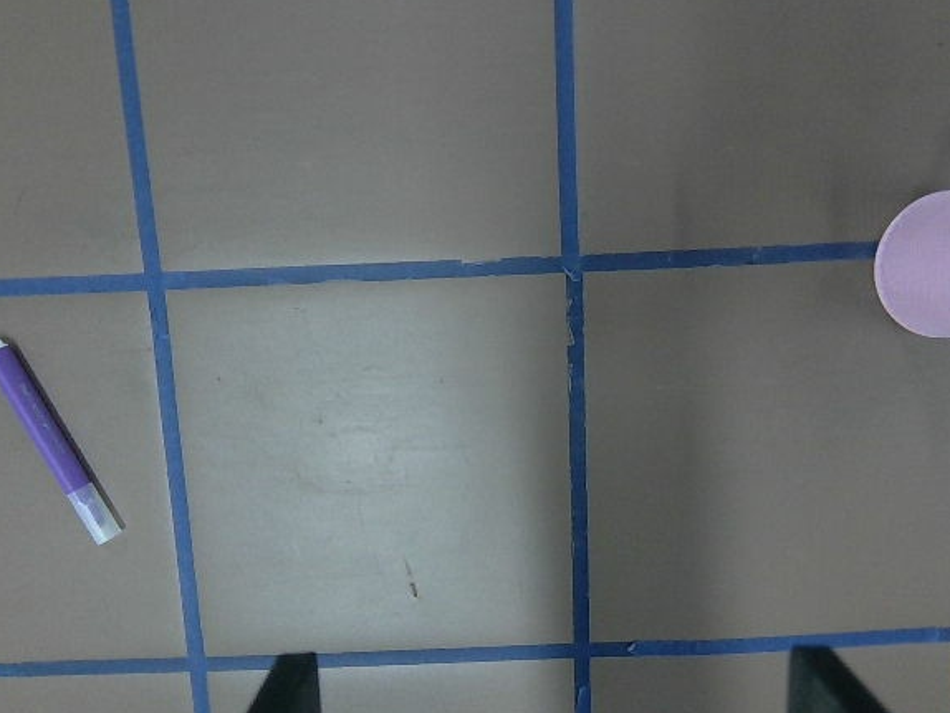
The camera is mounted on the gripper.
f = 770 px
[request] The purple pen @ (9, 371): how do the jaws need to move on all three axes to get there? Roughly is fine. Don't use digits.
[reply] Twenty-nine centimetres left; four centimetres up; twenty-eight centimetres forward.
